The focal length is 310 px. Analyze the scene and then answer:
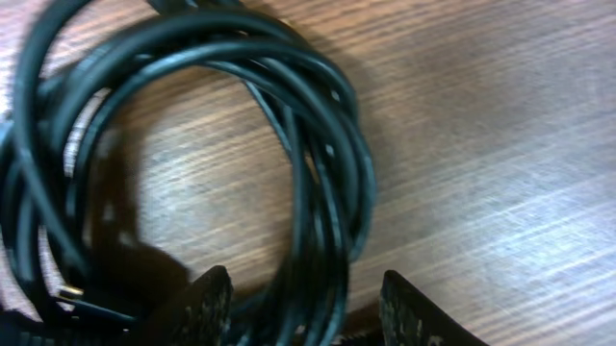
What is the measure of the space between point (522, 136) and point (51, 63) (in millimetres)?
182

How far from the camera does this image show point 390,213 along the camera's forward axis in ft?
0.422

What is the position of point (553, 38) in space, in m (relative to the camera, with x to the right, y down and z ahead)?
(0.098, -0.054, 0.124)

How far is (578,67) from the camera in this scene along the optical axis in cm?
12.6

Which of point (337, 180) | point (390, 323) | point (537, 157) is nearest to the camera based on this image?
point (390, 323)

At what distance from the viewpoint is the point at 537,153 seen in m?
0.130

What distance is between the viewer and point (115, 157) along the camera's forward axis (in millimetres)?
116

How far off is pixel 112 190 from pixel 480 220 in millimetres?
149

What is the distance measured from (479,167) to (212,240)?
0.113m

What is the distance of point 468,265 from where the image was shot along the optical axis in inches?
5.33

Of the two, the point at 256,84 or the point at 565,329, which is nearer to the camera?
the point at 256,84

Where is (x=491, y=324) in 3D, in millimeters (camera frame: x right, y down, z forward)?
(83, 69, 141)

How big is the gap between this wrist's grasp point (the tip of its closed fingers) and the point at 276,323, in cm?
3.0

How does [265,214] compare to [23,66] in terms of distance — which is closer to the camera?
[23,66]

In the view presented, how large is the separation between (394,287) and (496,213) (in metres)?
0.078

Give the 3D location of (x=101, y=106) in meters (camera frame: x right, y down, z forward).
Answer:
(-0.066, -0.022, 0.099)

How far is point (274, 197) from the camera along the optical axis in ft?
0.405

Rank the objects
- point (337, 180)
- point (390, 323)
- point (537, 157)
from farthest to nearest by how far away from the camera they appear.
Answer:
point (537, 157) > point (337, 180) > point (390, 323)

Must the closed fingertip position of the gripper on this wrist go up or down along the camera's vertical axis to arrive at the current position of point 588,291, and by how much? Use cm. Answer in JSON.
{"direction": "down", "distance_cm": 2.1}

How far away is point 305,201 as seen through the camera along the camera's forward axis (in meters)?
0.108

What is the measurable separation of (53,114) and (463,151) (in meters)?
0.144

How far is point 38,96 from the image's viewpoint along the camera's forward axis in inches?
3.65

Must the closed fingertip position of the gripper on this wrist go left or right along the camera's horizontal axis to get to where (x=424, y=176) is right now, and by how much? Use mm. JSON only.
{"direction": "right", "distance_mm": 49}

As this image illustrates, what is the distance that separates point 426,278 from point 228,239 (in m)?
0.086

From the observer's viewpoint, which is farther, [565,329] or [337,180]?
[565,329]

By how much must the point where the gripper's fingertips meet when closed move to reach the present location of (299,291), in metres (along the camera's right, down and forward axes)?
(-0.002, 0.008, 0.016)

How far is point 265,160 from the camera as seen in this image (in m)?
0.121
